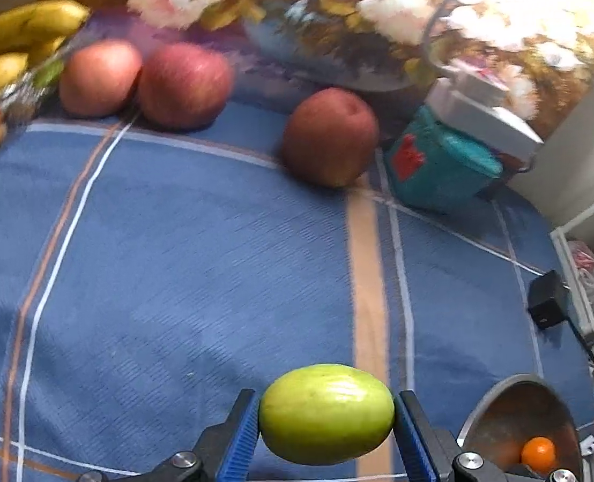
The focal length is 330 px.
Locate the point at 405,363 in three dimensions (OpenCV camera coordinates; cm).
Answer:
(7.3, 8.1, 20.2)

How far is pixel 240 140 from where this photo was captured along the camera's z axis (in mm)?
268

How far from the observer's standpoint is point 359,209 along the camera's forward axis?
10.63 inches

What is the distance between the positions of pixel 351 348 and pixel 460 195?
0.200 m

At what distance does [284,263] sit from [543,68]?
36.0 centimetres

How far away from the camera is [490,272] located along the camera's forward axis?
0.309 meters

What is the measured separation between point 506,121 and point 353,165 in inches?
6.02

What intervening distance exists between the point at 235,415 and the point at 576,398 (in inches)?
17.25

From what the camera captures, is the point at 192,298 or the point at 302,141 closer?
the point at 192,298

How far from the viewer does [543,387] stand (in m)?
0.210

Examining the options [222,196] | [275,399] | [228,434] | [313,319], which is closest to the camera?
[228,434]

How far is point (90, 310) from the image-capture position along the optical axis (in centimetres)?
15.2

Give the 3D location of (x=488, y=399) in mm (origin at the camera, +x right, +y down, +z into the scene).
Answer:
(130, 102, 176)

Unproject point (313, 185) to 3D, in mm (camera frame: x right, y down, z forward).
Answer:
(13, -46, 265)

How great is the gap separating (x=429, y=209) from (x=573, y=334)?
0.312m

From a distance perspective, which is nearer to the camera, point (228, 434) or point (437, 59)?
point (228, 434)

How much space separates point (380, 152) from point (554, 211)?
438mm

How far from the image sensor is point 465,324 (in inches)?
9.80

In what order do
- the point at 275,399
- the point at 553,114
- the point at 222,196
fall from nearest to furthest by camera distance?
the point at 275,399
the point at 222,196
the point at 553,114

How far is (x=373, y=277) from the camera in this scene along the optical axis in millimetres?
233

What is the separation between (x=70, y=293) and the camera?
152 mm

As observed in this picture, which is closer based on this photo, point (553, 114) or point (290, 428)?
point (290, 428)

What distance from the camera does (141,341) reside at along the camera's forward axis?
15.4cm
